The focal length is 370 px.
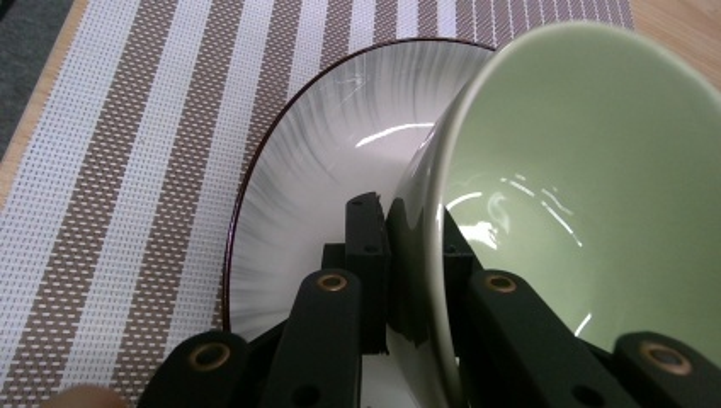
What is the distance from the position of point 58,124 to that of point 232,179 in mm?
53

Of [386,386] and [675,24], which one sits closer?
[386,386]

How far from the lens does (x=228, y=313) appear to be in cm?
8.2

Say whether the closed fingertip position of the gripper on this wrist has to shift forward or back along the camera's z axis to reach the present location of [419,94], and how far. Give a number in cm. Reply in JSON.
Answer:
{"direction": "forward", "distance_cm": 3.3}

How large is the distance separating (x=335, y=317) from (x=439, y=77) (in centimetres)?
11.5

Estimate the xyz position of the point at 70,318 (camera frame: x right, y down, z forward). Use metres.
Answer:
(-0.079, 0.032, 0.100)

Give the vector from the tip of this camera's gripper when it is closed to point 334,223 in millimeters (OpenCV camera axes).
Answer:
(-19, 0, 14)

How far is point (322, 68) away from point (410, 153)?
5.1 cm

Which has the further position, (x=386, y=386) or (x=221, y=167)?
(x=221, y=167)

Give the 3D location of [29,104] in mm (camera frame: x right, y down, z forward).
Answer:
(-100, -30, 111)

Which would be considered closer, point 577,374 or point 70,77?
point 577,374

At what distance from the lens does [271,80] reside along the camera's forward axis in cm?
14.3

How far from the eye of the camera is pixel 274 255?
0.351ft

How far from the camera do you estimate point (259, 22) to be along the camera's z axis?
0.148m

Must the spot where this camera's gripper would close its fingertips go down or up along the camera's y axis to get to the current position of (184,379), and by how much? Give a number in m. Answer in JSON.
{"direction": "down", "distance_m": 0.019}

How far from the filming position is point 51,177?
10.7 centimetres

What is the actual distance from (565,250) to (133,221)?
153 mm

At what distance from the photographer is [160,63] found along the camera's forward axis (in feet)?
0.423

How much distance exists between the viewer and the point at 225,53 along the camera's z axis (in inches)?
5.47

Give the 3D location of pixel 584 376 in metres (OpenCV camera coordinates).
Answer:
(0.030, 0.023, 0.048)

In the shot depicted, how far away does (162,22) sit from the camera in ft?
0.438

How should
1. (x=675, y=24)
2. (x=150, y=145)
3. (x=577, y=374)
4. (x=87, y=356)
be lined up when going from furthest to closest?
(x=675, y=24) → (x=150, y=145) → (x=87, y=356) → (x=577, y=374)

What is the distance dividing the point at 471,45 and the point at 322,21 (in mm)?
65

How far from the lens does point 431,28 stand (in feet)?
0.601

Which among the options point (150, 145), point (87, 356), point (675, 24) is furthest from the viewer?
point (675, 24)

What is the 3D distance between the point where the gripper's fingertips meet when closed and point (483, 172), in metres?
0.048

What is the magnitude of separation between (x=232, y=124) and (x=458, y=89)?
0.299 ft
